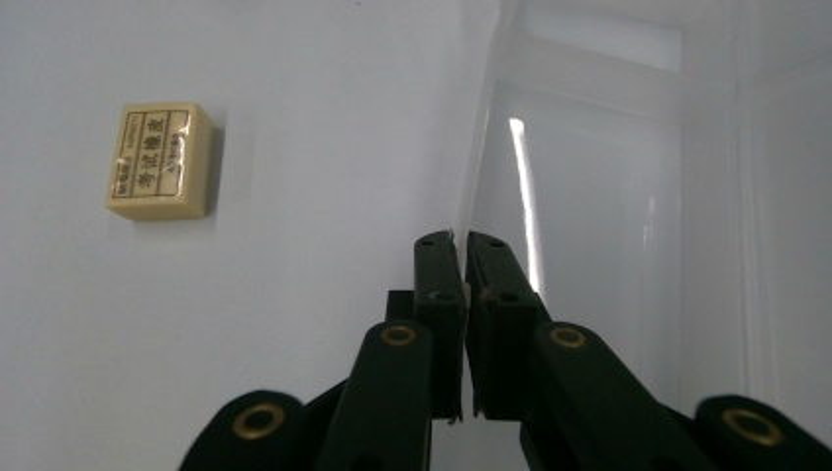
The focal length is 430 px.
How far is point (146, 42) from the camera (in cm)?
14.8
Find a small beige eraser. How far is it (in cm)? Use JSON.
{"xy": [157, 189], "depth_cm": 11.7}
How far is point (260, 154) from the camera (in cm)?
13.5
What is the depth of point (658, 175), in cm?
11.6
